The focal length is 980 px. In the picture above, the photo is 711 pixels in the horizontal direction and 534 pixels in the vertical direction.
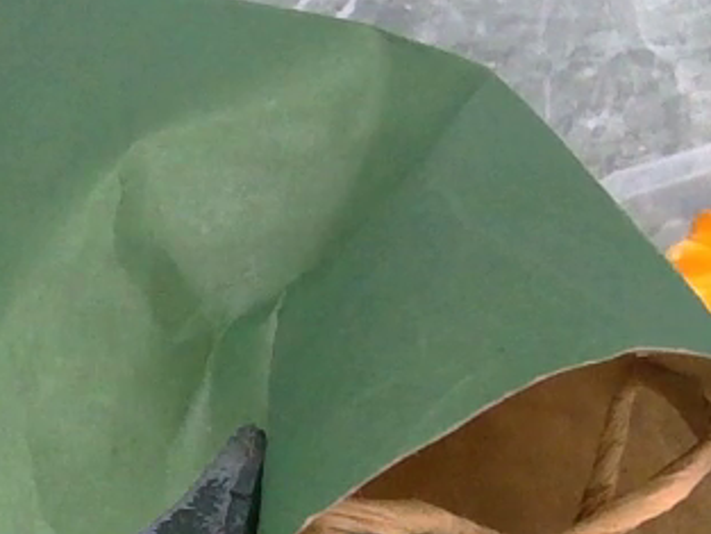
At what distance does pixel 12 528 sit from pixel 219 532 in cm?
14.1

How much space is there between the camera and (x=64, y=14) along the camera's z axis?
30.7cm

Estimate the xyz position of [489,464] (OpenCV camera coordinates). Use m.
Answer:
(0.021, 0.032, 0.156)

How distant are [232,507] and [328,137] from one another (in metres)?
0.145

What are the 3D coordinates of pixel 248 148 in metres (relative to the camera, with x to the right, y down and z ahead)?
(-0.027, -0.029, 0.246)

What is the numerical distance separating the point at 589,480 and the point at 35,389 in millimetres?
141

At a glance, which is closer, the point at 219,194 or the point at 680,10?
the point at 219,194

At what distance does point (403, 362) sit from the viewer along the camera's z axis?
0.118 m

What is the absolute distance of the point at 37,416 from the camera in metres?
0.229

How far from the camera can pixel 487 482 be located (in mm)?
155

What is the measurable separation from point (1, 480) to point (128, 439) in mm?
31

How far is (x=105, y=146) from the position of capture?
0.257 meters

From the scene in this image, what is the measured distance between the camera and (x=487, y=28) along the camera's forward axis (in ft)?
1.189

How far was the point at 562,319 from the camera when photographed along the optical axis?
11.6 cm

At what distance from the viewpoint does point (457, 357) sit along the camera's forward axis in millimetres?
114

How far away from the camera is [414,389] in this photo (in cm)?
11.1

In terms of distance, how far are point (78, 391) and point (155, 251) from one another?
0.130ft

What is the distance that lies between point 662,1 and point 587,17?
1.10 inches

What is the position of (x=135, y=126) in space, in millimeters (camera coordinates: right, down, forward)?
(-58, -37, 257)
